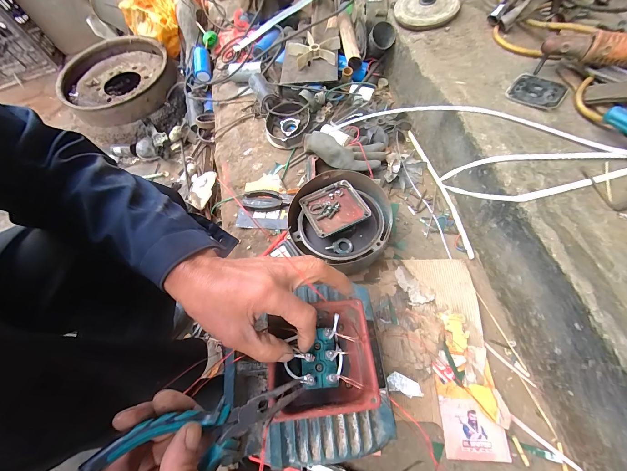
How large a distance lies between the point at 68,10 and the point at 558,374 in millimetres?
2190

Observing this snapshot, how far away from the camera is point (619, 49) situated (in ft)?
1.408

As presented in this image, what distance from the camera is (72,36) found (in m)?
1.368

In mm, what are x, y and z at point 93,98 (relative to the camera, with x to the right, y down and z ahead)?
(-844, -527, 1045)

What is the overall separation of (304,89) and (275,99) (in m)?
0.104

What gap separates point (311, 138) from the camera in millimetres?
641

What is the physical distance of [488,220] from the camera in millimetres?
480

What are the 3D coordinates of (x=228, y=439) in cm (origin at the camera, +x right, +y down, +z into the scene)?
(-6.5, 15.5, 20.7)

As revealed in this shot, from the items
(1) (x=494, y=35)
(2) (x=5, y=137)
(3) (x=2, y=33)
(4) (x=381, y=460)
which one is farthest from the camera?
(3) (x=2, y=33)

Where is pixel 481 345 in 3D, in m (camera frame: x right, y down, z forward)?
(0.287, 0.187, 0.463)

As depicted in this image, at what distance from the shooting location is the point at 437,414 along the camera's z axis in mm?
432

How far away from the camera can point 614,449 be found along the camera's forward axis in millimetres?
334

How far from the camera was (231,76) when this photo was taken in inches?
34.56

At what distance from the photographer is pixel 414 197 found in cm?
61.9

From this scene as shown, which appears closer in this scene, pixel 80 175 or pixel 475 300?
pixel 80 175

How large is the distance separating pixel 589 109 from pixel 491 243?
0.879 ft

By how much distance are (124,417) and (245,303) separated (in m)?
0.112

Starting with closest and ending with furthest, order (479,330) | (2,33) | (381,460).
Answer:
1. (381,460)
2. (479,330)
3. (2,33)

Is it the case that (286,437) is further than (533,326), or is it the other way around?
(533,326)

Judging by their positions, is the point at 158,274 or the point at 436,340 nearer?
the point at 158,274

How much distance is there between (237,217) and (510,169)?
56.3 cm

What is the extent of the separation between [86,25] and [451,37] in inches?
67.03

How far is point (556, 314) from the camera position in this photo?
38.0 centimetres
